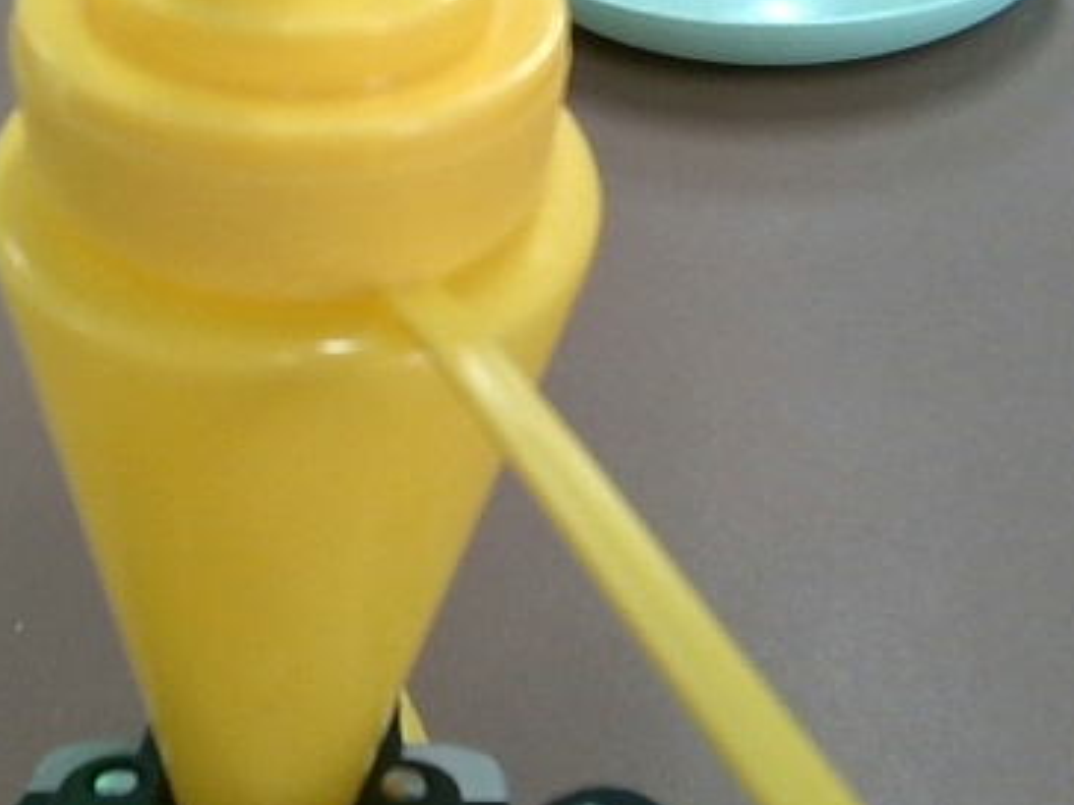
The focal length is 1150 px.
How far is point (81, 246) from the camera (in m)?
0.073
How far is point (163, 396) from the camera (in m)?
0.073
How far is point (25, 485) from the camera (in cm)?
26.8
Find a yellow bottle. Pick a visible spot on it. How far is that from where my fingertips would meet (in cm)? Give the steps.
Where the fingertips would meet: at (294, 703), depth ≈ 16.4 cm
Yellow bottle: at (287, 54), depth ≈ 6.6 cm
Ahead = object depth − fingertip depth = 6.6 − 16.4 = -9.8 cm
Right of the fingertips ≈ 0.6 cm
Down from the fingertips ≈ -7.3 cm
Total distance = √(ahead² + right² + down²) = √((-9.8)² + 0.6² + (-7.3)²) = 12.2 cm
